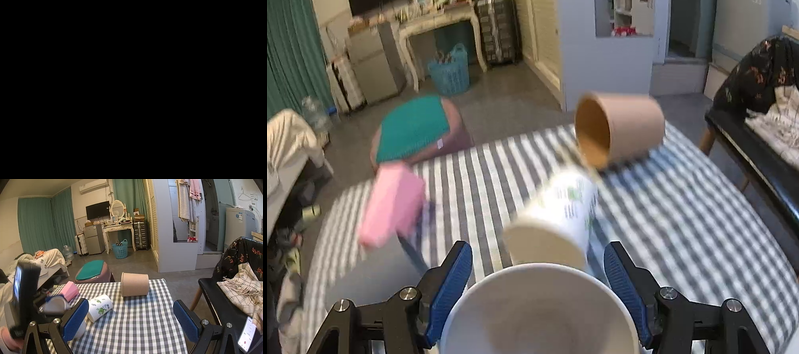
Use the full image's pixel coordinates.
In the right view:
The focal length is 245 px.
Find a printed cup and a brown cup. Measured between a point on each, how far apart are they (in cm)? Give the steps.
Printed cup: pixel (558, 217), depth ≈ 17.1 cm
Brown cup: pixel (620, 130), depth ≈ 23.8 cm
Gap in the image plane ≈ 10.5 cm
Depth gap = 23.8 − 17.1 = 6.7 cm
Distance = √(gap in the image plane² + depth gap²) = √(10.5² + 6.7²) = 12.5 cm
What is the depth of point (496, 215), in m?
0.260
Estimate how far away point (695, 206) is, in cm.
23.4
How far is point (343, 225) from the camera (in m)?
0.270
